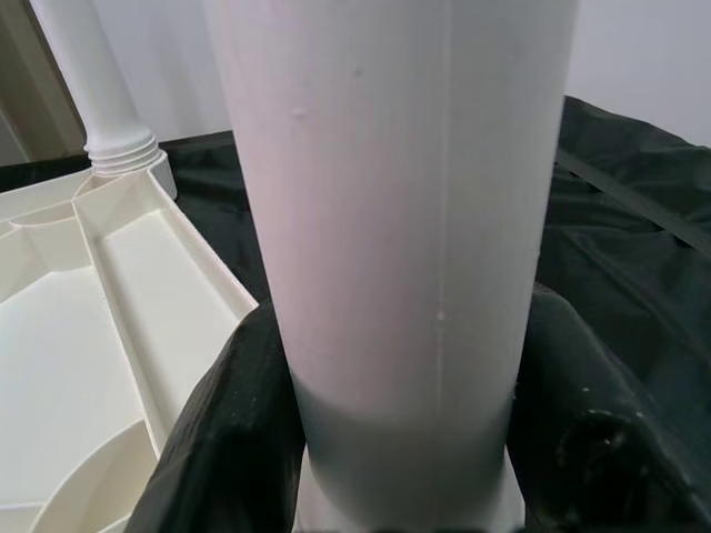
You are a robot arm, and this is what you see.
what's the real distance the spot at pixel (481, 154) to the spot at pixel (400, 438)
3.8 centimeters
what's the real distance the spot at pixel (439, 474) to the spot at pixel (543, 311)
2.9 centimeters
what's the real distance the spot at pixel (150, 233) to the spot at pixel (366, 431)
31.6 centimeters
